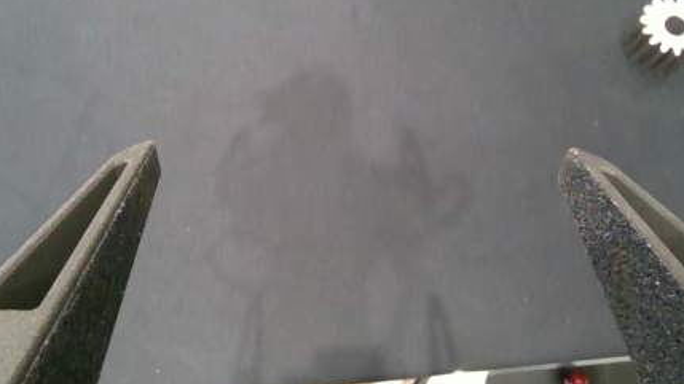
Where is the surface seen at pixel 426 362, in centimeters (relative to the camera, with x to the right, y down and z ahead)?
(5.0, 10.1, 31.3)

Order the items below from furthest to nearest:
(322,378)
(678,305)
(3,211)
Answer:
(3,211) → (322,378) → (678,305)

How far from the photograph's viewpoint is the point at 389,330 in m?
0.32

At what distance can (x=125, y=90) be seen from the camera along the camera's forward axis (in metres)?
0.35

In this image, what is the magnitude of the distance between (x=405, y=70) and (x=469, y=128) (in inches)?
2.32

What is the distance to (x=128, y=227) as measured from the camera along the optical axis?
10.2 cm

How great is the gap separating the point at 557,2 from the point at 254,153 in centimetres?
24.1

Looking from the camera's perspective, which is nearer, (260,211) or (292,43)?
(260,211)

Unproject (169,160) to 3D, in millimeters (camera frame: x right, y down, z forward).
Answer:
(-116, -22, 342)

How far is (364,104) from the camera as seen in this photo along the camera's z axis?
0.35 m

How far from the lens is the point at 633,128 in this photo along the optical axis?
13.74 inches

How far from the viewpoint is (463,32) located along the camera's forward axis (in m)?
0.37

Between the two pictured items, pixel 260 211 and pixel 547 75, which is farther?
pixel 547 75

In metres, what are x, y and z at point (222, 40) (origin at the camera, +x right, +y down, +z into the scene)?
(-0.086, -0.109, 0.364)

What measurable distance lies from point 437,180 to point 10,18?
33.4 centimetres

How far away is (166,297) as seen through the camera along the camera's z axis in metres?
0.32

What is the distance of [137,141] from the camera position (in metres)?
0.34

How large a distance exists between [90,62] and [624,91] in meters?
0.37

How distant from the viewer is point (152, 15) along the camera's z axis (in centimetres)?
36.9

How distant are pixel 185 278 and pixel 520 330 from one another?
0.21m

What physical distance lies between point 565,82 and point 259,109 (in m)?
0.21

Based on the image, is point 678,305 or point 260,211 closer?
point 678,305

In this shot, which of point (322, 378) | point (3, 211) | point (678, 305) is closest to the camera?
point (678, 305)
